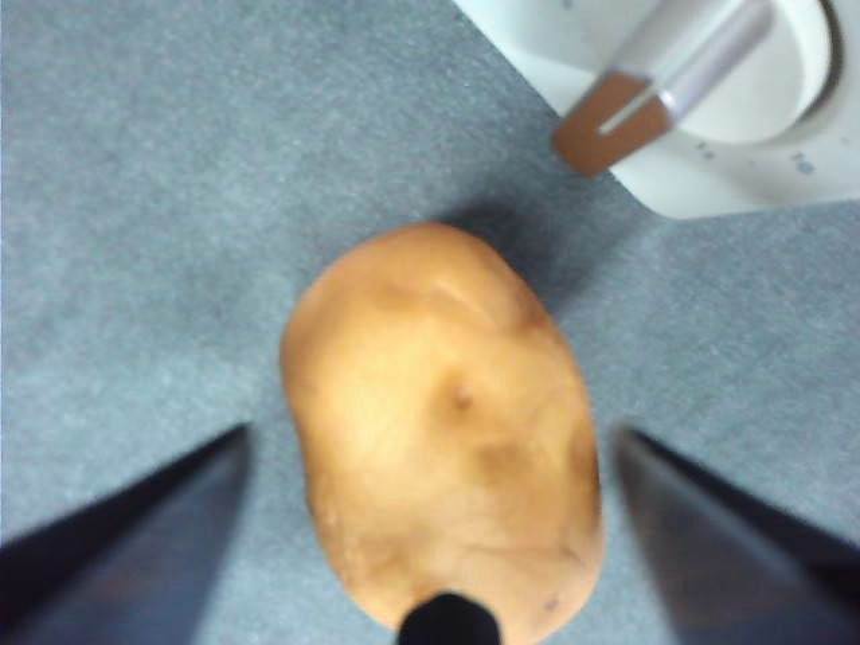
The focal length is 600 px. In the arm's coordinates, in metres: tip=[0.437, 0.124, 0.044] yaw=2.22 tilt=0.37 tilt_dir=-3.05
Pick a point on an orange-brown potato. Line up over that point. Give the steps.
Orange-brown potato: pixel (444, 418)
Going straight down, the gripper lands at: (440, 437)
Error right in the picture ≈ -0.007 m
Error up in the picture ≈ 0.011 m
Picture right, in the arm's axes = (cos(yaw), sin(yaw)) = (cos(2.22), sin(2.22)) = (-0.605, 0.797)
Picture up, in the arm's axes = (-sin(yaw), cos(yaw)) = (-0.797, -0.605)
Move = error right × picture right + error up × picture up = -0.007 × (-0.605, 0.797) + 0.011 × (-0.797, -0.605) = (-0.005, -0.012) m
New position = tip + move = (0.437, 0.124) + (-0.005, -0.012) = (0.432, 0.112) m
Length of the move = √((-0.005)² + (-0.012)²) = 0.013 m
Lined up before the move (within 0.02 m)? 0.013 < 0.02, so yes
